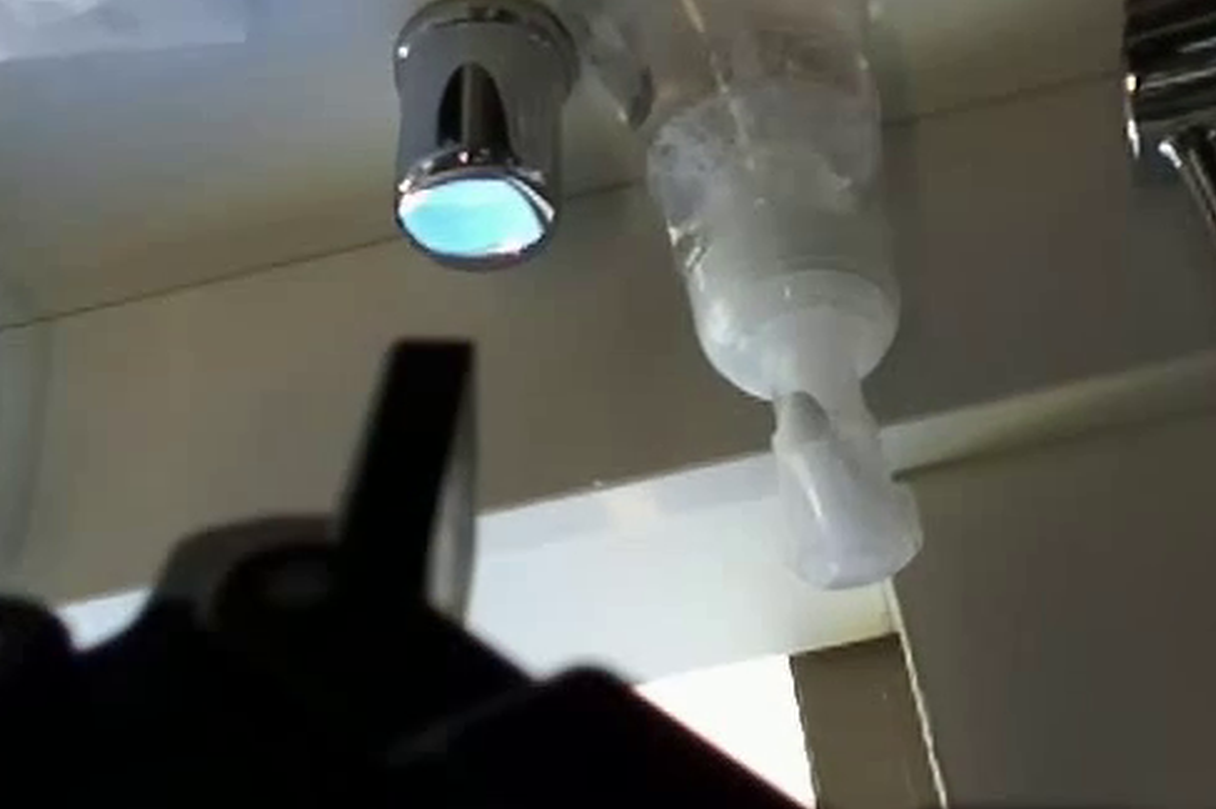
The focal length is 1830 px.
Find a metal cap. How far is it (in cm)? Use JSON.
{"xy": [478, 46], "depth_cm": 46.2}
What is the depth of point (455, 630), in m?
0.112
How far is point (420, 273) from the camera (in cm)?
51.4
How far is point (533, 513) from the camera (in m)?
0.457
